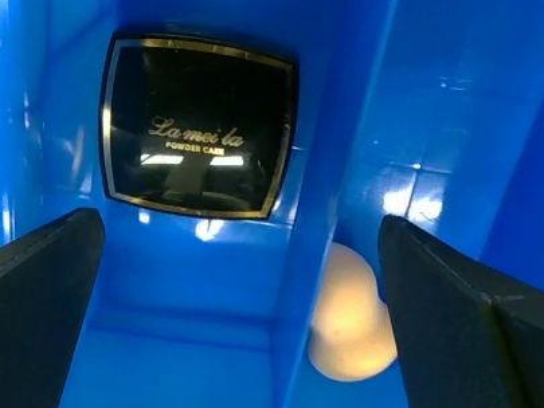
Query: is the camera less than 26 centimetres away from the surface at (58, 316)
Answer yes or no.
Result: yes
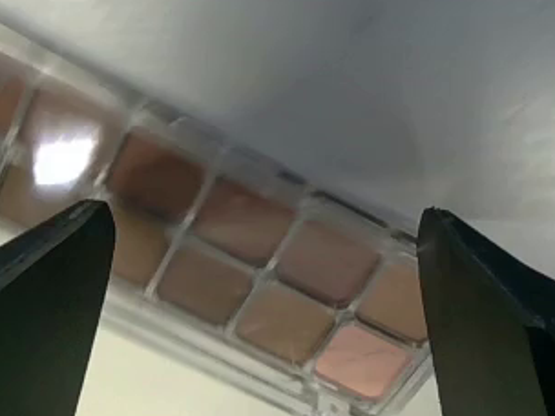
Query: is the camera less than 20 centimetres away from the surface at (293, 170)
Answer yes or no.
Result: yes
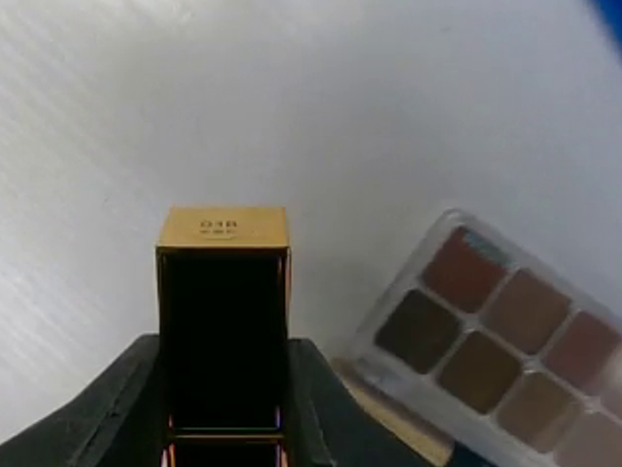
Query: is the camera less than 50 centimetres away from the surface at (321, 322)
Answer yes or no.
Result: yes
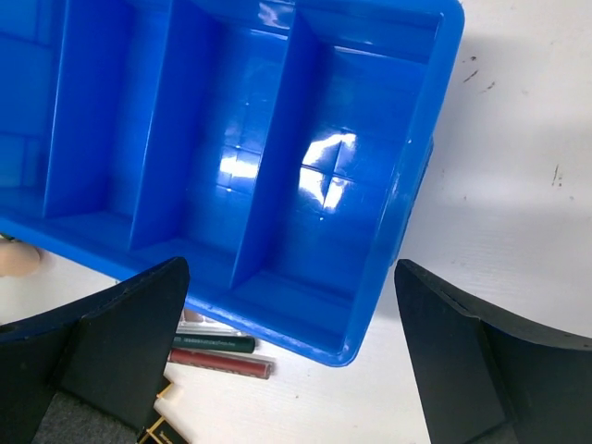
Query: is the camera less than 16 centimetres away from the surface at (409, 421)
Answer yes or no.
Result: no
